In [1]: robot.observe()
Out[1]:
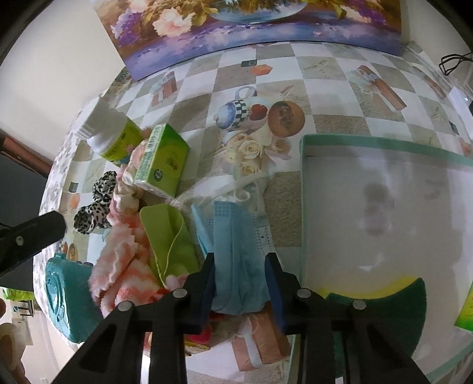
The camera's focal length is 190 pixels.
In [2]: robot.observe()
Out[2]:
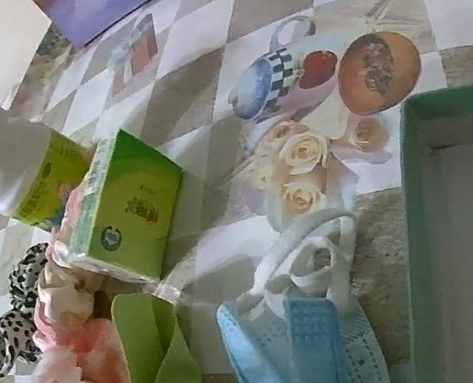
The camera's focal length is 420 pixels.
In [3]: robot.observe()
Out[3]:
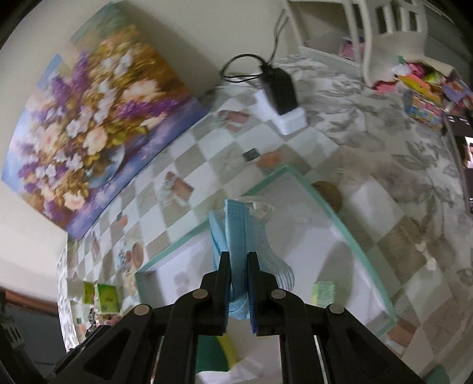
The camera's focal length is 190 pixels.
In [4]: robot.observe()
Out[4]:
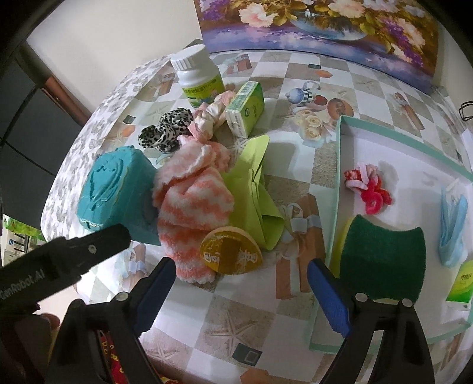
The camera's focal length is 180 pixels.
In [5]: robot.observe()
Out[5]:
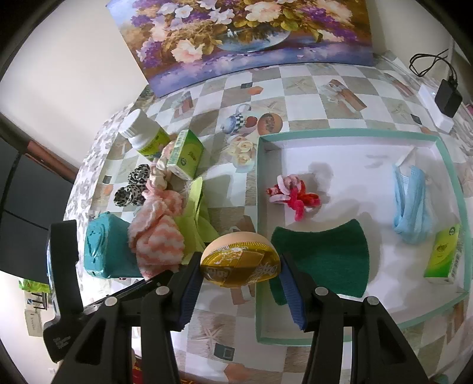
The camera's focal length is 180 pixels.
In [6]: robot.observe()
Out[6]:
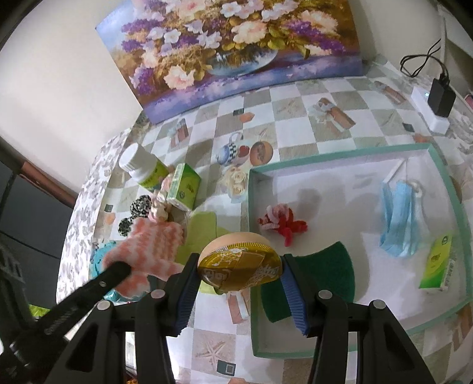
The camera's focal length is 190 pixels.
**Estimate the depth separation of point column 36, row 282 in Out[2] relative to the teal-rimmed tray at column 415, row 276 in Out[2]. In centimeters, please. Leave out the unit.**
12.5

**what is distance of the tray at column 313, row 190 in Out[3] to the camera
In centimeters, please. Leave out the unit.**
22.6

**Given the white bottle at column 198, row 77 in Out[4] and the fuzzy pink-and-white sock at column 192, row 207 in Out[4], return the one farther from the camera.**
white bottle

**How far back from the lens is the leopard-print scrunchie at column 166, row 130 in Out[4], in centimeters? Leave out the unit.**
19.6

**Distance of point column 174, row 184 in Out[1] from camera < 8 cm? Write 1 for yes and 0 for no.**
0

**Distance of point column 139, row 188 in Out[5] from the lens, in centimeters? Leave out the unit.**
26.4

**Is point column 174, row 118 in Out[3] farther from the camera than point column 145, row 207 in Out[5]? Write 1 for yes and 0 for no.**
1

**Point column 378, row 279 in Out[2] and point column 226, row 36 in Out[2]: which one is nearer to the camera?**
point column 378, row 279 in Out[2]

